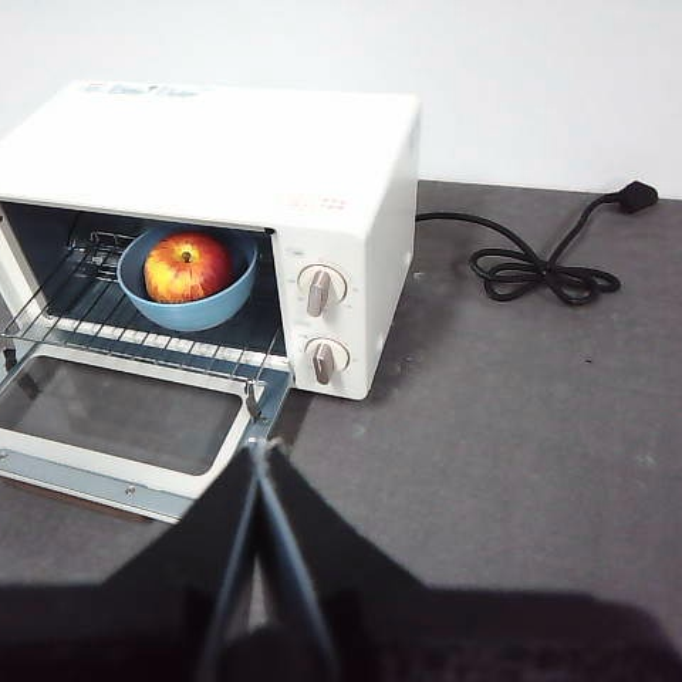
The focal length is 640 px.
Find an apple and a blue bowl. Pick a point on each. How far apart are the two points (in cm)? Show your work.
Apple: at (188, 266), depth ~ 51.4 cm
Blue bowl: at (203, 313), depth ~ 50.6 cm
Difference across the image ~ 4.0 cm
Depth difference = 51.4 - 50.6 = 0.8 cm
Distance = sqrt(difference across the image**2 + depth difference**2) = sqrt(4.0**2 + 0.8**2) = 4.1 cm
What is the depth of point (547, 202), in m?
0.766
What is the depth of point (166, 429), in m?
0.586
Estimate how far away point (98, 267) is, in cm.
64.1
